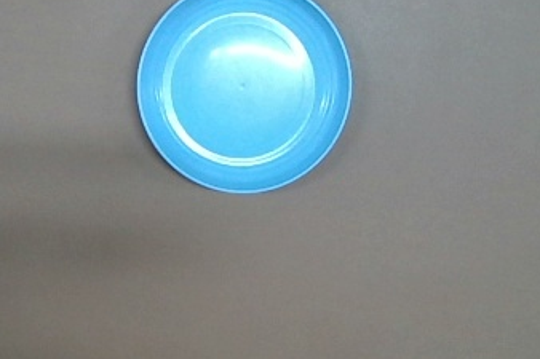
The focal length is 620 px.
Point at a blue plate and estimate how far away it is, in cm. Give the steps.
Position in the image: (243, 69)
Edges: (138, 85), (350, 85)
Span in the image = 350 - 138 = 212 px
True span ≈ 19.6 cm
Distance = focal length × true span / span in the image = 620 × 19.6 / 212 = 57.3 cm
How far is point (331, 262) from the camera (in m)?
0.616
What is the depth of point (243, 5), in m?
0.572
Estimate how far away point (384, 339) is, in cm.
62.7
